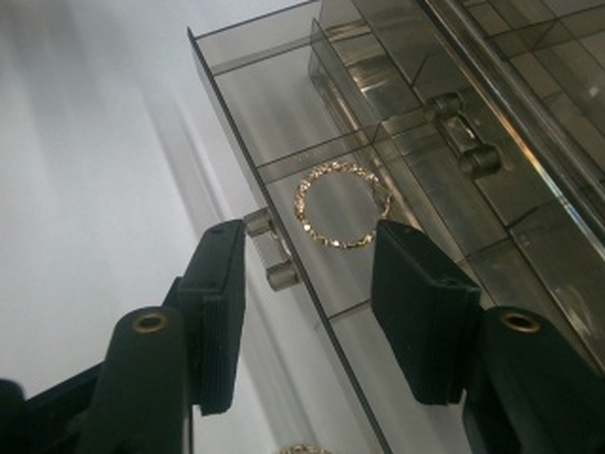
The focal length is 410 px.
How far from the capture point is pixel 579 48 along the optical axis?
0.21 m

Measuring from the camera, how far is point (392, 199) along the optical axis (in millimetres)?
225

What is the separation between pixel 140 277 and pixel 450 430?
166 mm

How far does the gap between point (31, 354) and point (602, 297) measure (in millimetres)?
226

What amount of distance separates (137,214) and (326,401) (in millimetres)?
136

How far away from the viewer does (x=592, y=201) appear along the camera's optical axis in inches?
5.04

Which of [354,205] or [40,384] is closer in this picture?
[40,384]

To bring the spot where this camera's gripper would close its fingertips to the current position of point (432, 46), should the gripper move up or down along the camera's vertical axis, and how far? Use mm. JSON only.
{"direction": "up", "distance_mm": 77}

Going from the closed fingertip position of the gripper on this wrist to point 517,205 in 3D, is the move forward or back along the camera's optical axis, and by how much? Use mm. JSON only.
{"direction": "forward", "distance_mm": 39}

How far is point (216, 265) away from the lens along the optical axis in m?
0.08

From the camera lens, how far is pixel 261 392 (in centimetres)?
19.0

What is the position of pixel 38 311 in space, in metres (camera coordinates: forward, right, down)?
(0.188, -0.128, 0.041)

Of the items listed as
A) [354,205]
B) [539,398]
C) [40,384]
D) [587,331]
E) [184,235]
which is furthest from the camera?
[354,205]

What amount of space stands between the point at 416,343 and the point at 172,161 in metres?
0.19

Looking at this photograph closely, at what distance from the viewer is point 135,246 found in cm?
20.9

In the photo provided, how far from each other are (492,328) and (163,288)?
0.551ft

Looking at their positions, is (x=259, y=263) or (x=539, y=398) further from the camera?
(x=259, y=263)

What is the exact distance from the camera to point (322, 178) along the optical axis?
0.24m

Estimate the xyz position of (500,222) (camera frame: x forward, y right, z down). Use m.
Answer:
(0.161, 0.074, -0.002)

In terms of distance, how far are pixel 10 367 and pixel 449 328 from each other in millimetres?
196

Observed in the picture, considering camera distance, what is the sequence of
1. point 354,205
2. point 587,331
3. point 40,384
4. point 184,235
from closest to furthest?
point 587,331 < point 40,384 < point 184,235 < point 354,205

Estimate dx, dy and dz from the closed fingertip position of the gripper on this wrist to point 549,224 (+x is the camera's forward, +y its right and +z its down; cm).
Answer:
(2.9, 8.2, -0.7)

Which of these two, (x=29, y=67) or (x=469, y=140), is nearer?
(x=469, y=140)

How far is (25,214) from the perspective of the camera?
8.14 inches

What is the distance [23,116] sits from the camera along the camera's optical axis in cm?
23.1

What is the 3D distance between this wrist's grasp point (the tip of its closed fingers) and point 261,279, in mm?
104

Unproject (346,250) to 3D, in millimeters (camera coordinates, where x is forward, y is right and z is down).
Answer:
(226, 23, 13)
